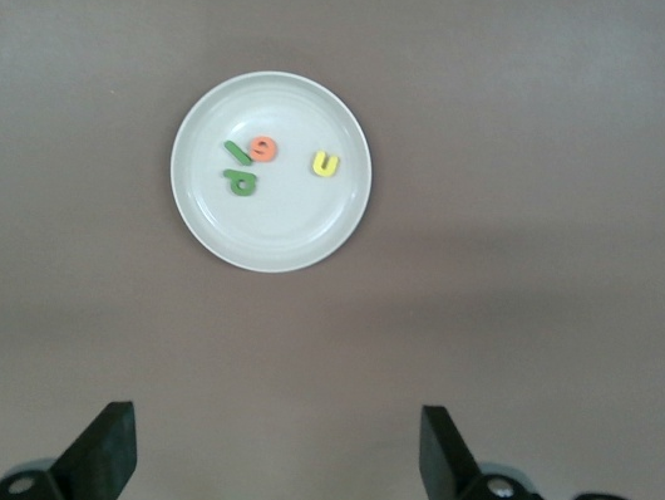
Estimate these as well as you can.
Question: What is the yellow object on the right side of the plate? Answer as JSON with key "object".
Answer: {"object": "letter U"}

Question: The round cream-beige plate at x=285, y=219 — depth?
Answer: 20.2 inches

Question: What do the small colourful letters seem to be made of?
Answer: They look like plastic or foam.

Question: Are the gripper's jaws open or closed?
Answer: The gripper's jaws are open, with a wide gap between them.

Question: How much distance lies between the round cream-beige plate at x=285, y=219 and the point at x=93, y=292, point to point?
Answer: 8.8 inches

